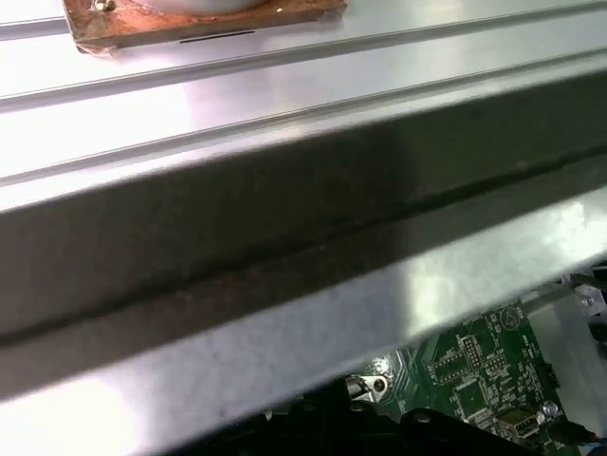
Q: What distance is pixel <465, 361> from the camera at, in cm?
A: 19.3 cm.
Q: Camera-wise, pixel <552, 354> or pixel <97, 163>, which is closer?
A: Pixel <97, 163>.
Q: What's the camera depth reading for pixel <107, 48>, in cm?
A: 19.7 cm.
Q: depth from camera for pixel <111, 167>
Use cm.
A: 19.4 cm.
